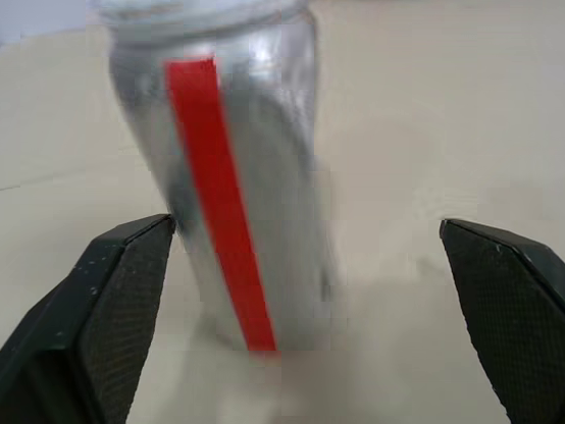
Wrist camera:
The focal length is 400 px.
Could you tell me how far apart the jar at x=226, y=162 and the point at x=198, y=237 really are?
Answer: 2.8 cm.
Straight-line distance, the point at x=520, y=387 to the point at x=104, y=405?
Answer: 7.0 cm.
Find the real distance, not the image one, between the point at x=557, y=328 and the point at x=390, y=374.
Answer: 6.3 cm.
Estimate how far from the lens the jar at x=226, y=162 is.
Answer: 8.9 cm.
Find the real distance, not the image one, between the point at x=244, y=110 and the point at x=253, y=122.
Answer: 0.3 cm.
How far back from the lens is the point at x=520, y=387?
Answer: 7.1 cm.
distance camera the point at x=390, y=374
Answer: 11.7 cm.
